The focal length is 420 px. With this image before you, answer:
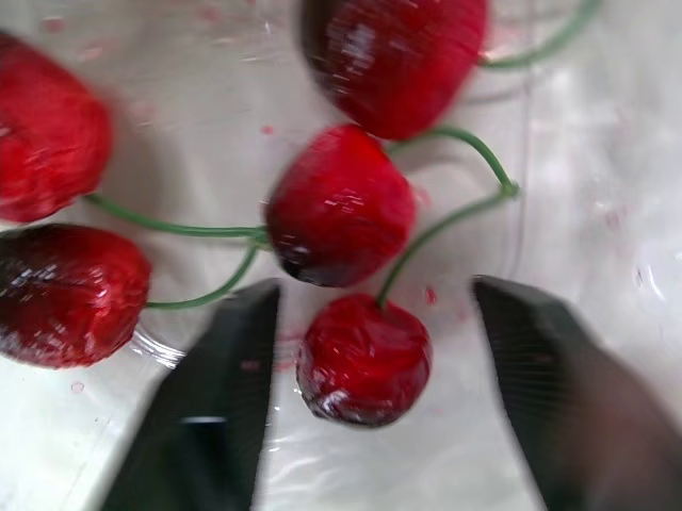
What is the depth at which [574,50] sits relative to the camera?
0.096 metres

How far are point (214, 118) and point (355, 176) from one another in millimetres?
39

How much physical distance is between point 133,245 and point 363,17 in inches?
2.87

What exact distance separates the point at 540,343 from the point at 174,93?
92 millimetres

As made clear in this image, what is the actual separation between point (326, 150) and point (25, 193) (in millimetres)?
56

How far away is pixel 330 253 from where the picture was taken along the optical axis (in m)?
0.085

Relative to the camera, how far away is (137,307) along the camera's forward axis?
0.323ft

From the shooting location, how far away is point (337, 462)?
0.436ft

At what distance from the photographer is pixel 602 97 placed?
0.100 m

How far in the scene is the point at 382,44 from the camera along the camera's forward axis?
6.8 cm

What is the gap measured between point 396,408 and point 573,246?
64 millimetres

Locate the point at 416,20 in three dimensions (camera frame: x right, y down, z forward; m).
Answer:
(0.012, -0.038, 0.066)

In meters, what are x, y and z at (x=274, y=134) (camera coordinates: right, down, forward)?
(-0.016, -0.028, 0.097)

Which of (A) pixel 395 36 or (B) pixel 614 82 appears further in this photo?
(B) pixel 614 82

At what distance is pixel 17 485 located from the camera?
13.8 cm

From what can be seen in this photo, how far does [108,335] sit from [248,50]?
71 mm

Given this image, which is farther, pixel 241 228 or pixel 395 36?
pixel 241 228

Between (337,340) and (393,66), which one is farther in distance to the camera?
(337,340)

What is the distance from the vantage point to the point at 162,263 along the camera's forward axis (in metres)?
0.108

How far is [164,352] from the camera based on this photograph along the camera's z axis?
118 mm

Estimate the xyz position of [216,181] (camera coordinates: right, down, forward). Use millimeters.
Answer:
(-31, -18, 102)
